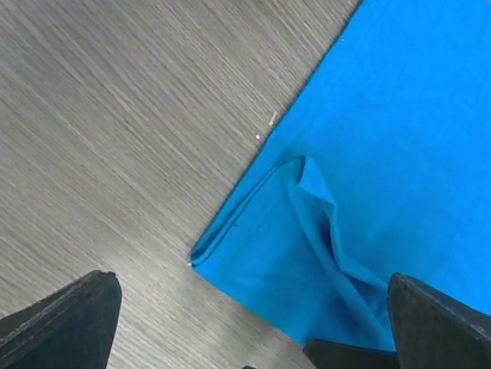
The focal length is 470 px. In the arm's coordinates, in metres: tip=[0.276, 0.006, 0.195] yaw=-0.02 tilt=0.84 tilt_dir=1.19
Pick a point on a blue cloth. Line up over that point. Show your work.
Blue cloth: at (430, 158)
Where the gripper would land: (157, 228)
Offset right in the image ≈ 0.223 m
Offset up in the image ≈ 0.049 m
Image right, in the arm's axes = (cos(yaw), sin(yaw)) = (cos(-0.02), sin(-0.02)) = (1.000, -0.020)
Image up, in the arm's axes = (-sin(yaw), cos(yaw)) = (0.020, 1.000)
Move = offset right × image right + offset up × image up = 0.223 × (1.000, -0.020) + 0.049 × (0.020, 1.000) = (0.224, 0.045) m
Goal = tip + move = (0.276, 0.006) + (0.224, 0.045) = (0.500, 0.051) m
Length of the move = √(0.224² + 0.045²) = 0.228 m
Lined up already (within 0.02 m)? 0.228 ≥ 0.02, so no
